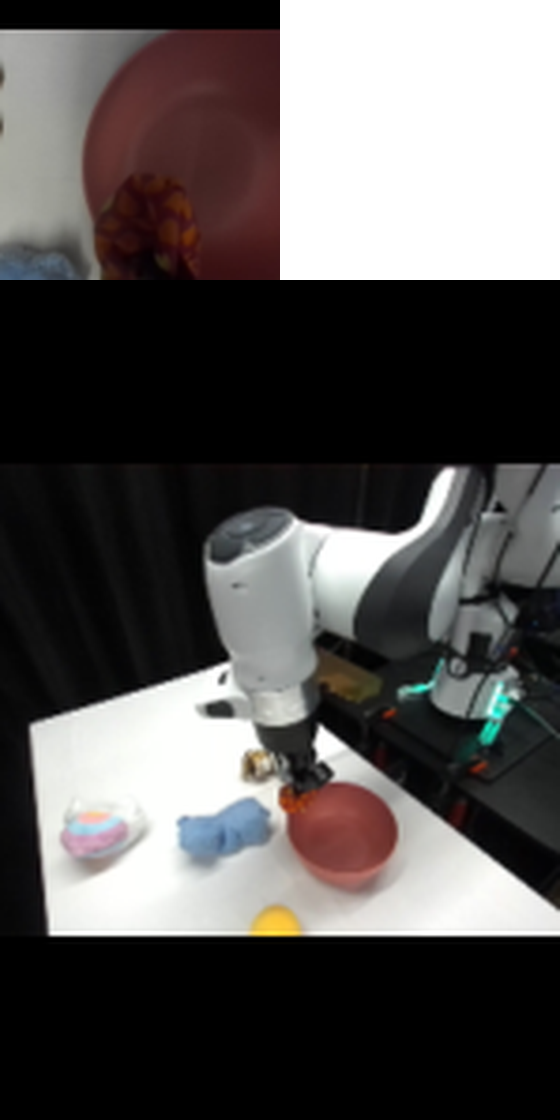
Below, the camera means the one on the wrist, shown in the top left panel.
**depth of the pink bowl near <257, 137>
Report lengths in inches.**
11.1 in.

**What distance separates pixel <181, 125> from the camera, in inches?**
11.2 in.

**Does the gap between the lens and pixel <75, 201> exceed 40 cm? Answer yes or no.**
No.

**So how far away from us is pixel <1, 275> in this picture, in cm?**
22.5 cm.

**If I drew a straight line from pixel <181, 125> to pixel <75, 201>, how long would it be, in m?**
0.102 m.

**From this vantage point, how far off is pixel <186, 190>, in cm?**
28.1 cm.

